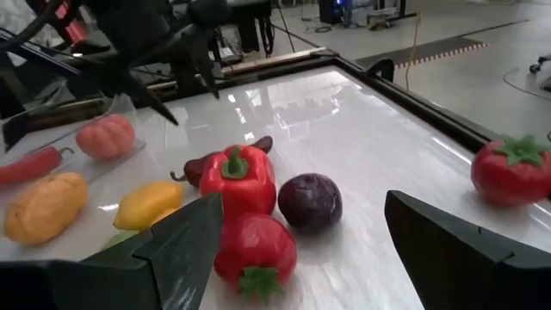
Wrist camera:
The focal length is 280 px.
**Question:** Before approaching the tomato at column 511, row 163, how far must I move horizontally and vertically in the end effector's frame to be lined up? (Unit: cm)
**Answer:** Move the gripper 19.9cm to the right and 3.8cm down.

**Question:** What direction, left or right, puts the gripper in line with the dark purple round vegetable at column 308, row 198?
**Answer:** Right, judging by the image.

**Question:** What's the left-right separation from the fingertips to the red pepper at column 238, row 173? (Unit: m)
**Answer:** 0.051m to the left, approximately.

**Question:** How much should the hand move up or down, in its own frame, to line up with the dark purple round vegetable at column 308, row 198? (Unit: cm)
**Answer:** It's 7.2cm down in the gripper's frame.

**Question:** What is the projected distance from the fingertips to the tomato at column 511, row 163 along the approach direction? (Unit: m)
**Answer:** 0.140m from the fingertips.

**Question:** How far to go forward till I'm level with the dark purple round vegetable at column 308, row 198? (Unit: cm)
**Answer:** Roughly 13.7cm.

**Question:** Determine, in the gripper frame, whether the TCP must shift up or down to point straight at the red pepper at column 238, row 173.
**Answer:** Move down.

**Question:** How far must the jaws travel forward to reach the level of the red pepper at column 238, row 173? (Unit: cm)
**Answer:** Close to 15.3cm.

